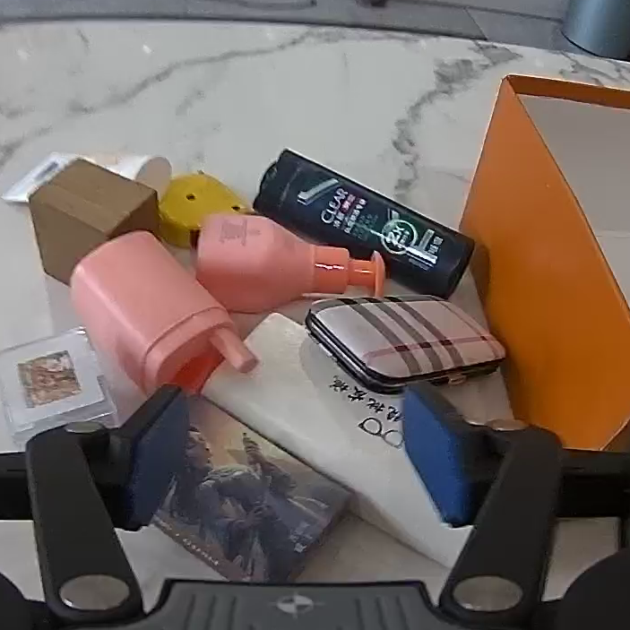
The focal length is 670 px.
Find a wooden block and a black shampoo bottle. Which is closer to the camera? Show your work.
Wooden block: pixel (90, 215), depth ≈ 33.3 cm
Black shampoo bottle: pixel (363, 222), depth ≈ 39.2 cm
Compare the depths: 33.3 < 39.2
Closer: wooden block
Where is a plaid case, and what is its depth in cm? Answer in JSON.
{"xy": [403, 340], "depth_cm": 29.8}
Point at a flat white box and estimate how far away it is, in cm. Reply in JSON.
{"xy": [318, 412], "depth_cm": 29.3}
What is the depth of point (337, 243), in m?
0.401
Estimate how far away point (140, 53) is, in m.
0.589
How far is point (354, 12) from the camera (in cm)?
170.8
